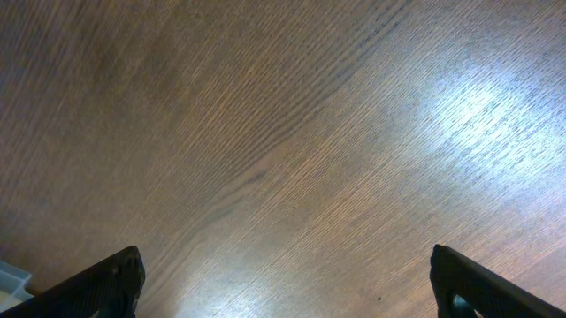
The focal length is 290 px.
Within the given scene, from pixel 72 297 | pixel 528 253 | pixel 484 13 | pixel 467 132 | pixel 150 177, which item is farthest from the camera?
pixel 528 253

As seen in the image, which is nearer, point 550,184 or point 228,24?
point 228,24

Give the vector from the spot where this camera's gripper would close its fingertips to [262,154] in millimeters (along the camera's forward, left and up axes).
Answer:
(158, 16, 38)

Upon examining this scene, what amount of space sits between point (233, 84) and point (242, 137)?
0.148ft

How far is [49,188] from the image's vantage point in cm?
27.2

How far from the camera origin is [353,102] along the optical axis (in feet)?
0.766

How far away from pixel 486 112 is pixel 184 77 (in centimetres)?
24.8

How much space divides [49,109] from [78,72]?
1.77 inches

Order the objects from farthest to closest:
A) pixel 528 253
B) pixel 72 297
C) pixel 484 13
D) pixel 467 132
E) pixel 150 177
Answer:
1. pixel 528 253
2. pixel 150 177
3. pixel 467 132
4. pixel 484 13
5. pixel 72 297

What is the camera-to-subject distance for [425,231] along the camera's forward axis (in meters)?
0.284

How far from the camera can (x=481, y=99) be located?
23.0 cm

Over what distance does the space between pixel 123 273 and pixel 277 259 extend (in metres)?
0.231

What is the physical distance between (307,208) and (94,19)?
232 millimetres

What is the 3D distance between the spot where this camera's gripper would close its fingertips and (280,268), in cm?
22.8

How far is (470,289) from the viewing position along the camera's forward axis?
0.070m

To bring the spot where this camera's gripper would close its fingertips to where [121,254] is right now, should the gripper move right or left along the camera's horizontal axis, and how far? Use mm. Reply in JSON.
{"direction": "left", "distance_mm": 49}

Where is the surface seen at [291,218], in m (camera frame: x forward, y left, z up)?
(0.280, -0.011, -0.059)

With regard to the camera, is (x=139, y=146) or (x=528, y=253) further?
(x=528, y=253)

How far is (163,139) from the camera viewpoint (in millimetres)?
249

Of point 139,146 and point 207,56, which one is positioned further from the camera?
point 139,146

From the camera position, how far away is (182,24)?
0.694ft

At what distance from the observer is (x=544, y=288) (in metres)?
0.313

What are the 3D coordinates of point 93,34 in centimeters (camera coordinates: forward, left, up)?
(21.6, 14.2, 9.3)

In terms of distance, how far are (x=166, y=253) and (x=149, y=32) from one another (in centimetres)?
21.5

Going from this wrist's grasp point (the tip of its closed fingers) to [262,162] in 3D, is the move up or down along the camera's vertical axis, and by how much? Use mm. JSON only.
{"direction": "up", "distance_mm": 31}

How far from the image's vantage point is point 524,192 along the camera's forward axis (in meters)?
0.264

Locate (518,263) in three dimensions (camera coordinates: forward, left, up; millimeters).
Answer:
(299, -251, -112)
